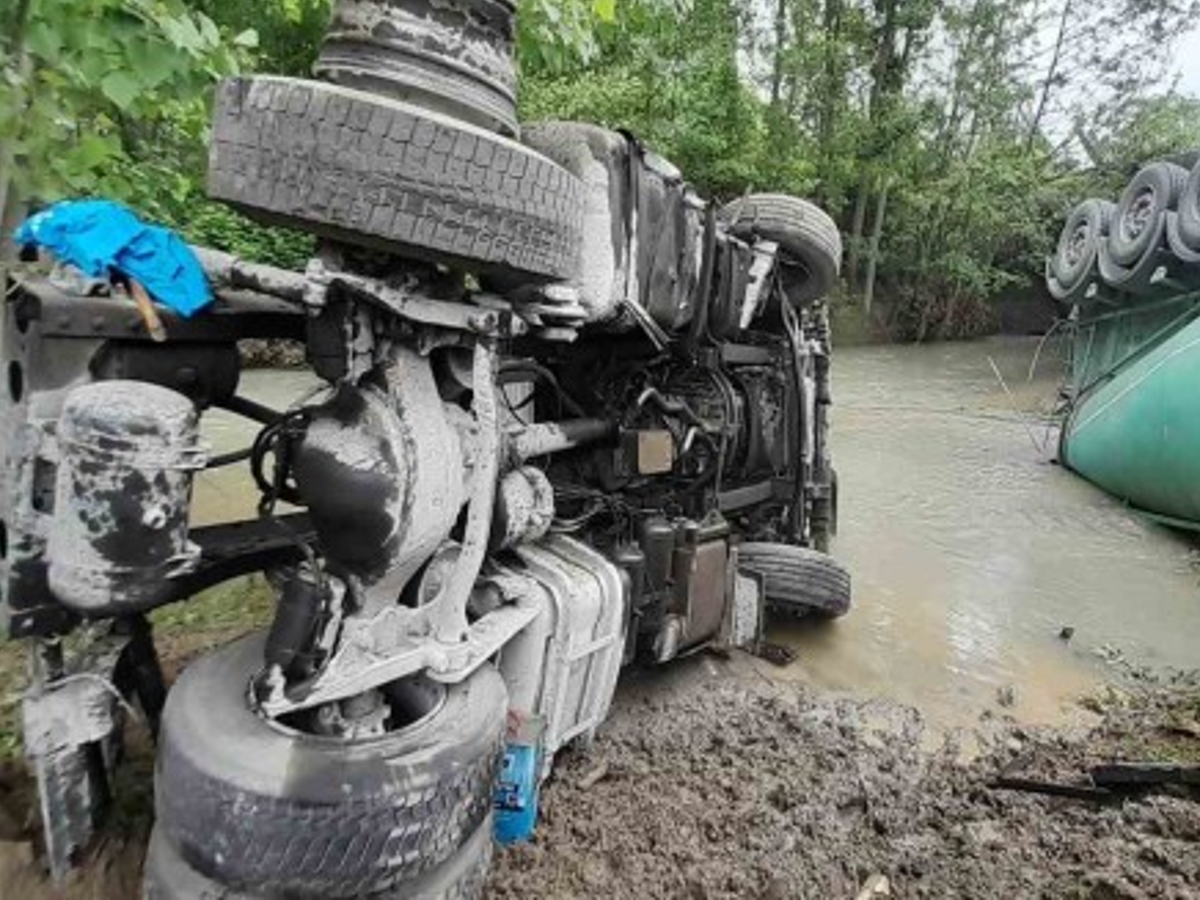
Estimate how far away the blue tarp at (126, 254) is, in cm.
150.9
